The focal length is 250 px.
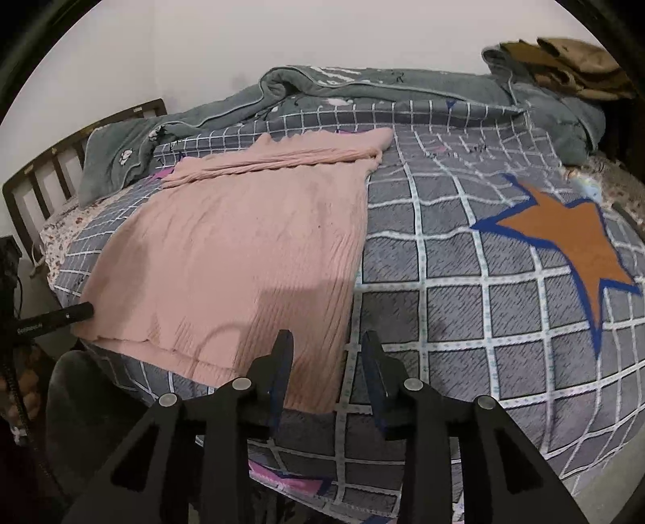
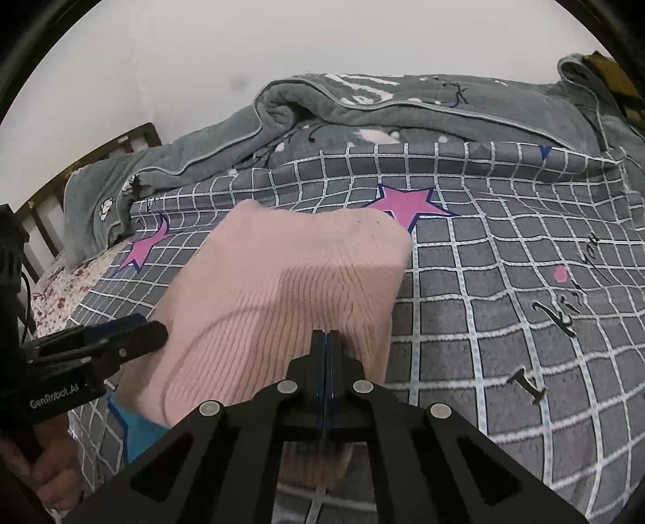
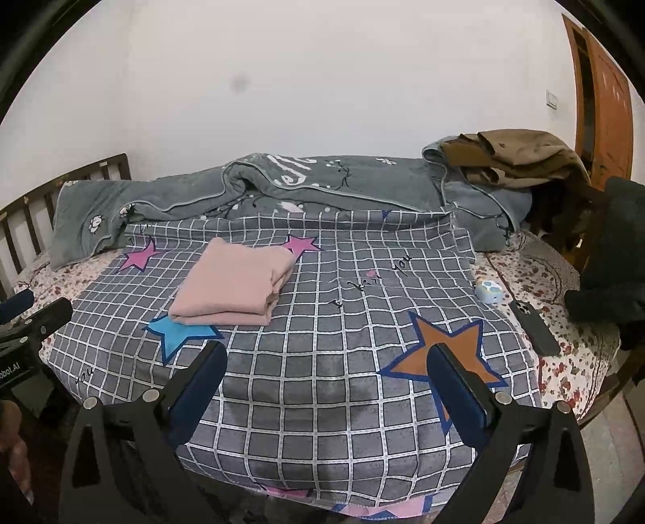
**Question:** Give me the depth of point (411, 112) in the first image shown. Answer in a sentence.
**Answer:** Measured from the camera, point (411, 112) in the first image shown is 43.5 cm away.

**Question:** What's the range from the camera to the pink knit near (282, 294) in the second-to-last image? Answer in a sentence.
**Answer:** The distance from the camera to the pink knit near (282, 294) in the second-to-last image is 15.3 cm.

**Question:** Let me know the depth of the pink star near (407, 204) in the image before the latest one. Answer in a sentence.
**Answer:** The z-distance from the camera to the pink star near (407, 204) in the image before the latest one is 29.9 cm.

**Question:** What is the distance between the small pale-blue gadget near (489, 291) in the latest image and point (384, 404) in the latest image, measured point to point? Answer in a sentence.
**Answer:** The distance from the small pale-blue gadget near (489, 291) in the latest image to point (384, 404) in the latest image is 31.6 cm.

